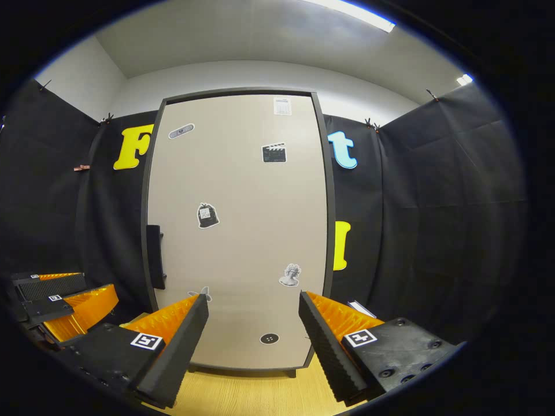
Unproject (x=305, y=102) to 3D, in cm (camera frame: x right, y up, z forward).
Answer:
(6.5, 24.2, 32.0)

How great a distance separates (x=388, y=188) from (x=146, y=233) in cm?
105.4

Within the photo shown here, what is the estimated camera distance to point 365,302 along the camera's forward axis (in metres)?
0.868

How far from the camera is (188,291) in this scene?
283 millimetres

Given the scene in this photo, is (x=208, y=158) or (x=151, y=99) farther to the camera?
(x=151, y=99)

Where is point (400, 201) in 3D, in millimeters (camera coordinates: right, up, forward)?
(632, 42, 795)

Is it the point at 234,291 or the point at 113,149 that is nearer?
the point at 234,291

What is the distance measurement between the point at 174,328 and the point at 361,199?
977 mm

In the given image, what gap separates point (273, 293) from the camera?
0.980 ft

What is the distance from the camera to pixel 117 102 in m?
0.759

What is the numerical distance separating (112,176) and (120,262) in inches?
20.63

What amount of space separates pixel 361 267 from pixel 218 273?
2.763 ft

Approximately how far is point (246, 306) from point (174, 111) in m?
0.462

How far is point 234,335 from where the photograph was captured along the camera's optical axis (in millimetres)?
281

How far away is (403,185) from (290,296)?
0.842 meters

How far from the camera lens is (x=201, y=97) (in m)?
0.285

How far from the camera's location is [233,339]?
0.280 metres

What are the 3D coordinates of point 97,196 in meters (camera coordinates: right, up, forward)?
(-0.950, 0.080, 0.644)

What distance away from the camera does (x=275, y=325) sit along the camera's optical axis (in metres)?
0.293

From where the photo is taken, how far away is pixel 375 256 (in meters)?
0.893

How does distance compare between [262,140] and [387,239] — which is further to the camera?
[387,239]
